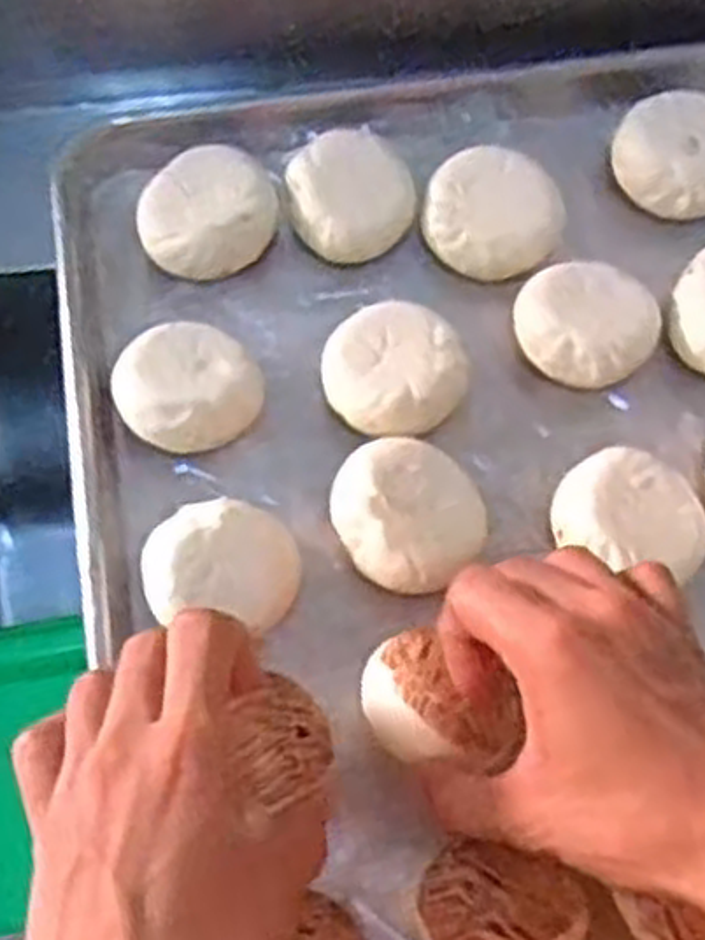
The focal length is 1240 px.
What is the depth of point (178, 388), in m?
0.472
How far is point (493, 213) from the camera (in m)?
0.496
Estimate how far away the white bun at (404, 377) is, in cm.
49.2
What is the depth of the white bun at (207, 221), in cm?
51.2
